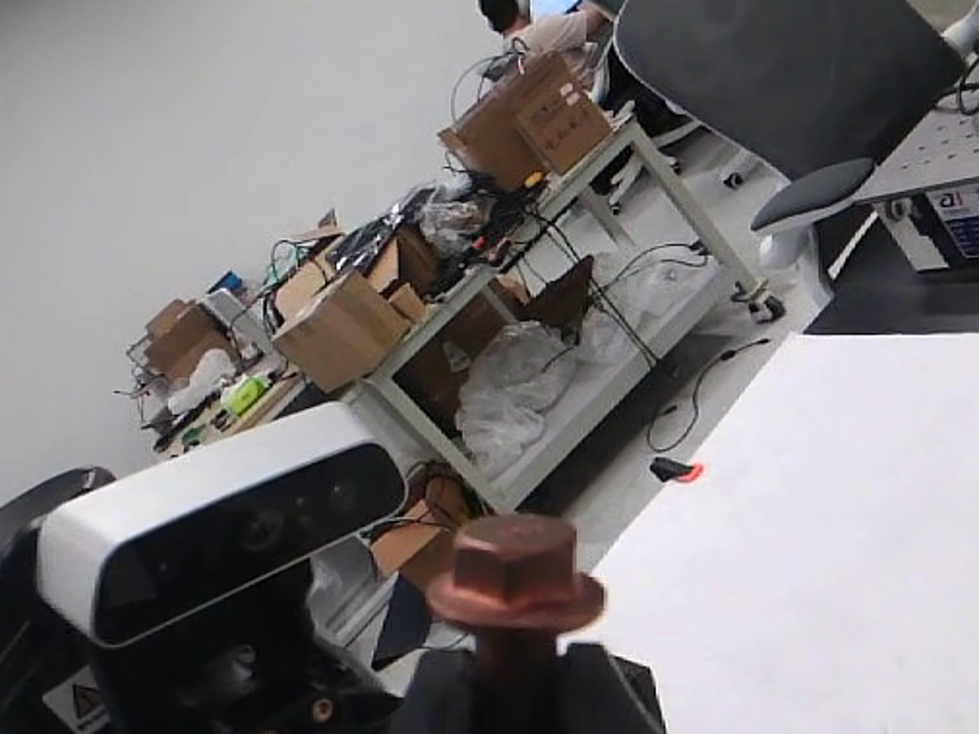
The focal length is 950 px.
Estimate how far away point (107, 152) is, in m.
3.577
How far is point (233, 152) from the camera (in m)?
3.675
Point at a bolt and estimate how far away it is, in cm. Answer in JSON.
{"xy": [513, 589], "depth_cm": 9.5}
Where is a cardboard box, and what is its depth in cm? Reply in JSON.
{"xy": [562, 124], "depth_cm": 250.7}
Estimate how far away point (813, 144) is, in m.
1.594
